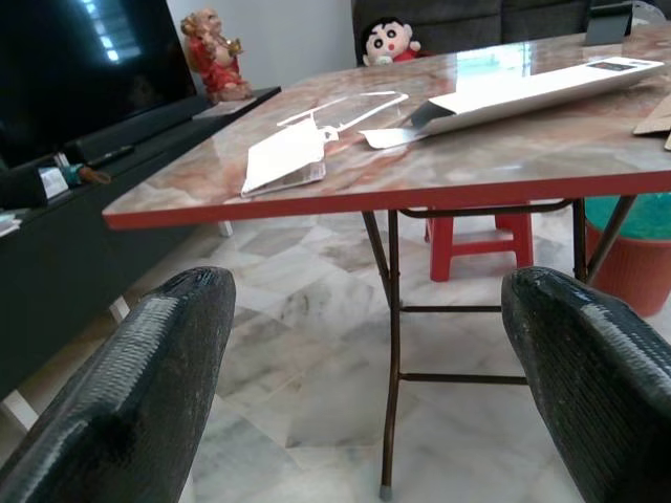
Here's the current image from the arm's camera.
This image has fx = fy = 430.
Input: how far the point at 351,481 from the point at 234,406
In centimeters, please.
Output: about 39.0 centimeters
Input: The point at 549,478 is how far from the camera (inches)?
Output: about 33.3 inches
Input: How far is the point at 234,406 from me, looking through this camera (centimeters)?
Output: about 113.4 centimeters
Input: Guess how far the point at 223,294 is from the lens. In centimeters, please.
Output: about 9.8 centimeters
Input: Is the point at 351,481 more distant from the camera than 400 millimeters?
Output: yes
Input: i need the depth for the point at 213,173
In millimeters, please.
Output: about 516 millimeters
